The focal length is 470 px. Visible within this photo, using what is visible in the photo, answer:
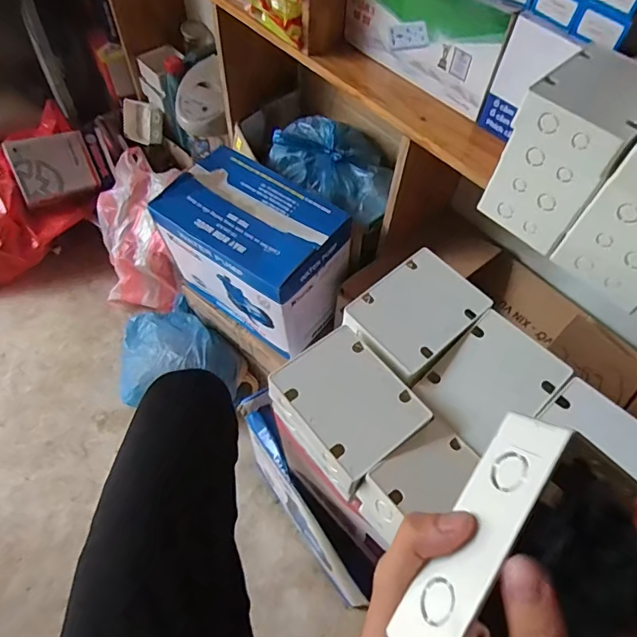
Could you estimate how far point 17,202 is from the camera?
122.6 centimetres

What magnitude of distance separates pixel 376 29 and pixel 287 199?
29.8 centimetres

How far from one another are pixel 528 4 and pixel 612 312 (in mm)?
527

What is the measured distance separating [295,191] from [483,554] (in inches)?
28.89

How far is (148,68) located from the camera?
136.8cm

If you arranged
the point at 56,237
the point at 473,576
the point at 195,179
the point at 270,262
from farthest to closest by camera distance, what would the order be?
the point at 56,237 → the point at 195,179 → the point at 270,262 → the point at 473,576

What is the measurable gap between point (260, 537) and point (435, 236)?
0.753 meters

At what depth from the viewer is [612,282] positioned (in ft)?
1.668

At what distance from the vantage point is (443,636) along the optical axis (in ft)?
0.685

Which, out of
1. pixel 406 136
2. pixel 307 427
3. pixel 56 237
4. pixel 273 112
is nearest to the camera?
pixel 307 427

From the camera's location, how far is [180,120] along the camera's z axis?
1106 mm

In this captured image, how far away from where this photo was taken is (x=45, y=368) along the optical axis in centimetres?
122.1

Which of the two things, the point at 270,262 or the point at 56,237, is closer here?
the point at 270,262

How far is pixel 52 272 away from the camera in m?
1.381

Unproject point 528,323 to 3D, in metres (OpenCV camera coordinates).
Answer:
(0.389, 0.009, 0.868)

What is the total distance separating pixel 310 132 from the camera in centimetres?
97.2

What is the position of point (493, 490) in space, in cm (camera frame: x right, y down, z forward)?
(8.7, 8.6, 23.3)

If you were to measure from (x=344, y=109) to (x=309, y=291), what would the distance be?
0.480 meters

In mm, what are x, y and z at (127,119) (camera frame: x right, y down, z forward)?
(-579, -605, 1429)

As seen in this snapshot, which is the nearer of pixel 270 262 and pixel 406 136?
pixel 406 136

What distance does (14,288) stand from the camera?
53.46 inches

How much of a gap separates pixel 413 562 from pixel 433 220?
885 mm
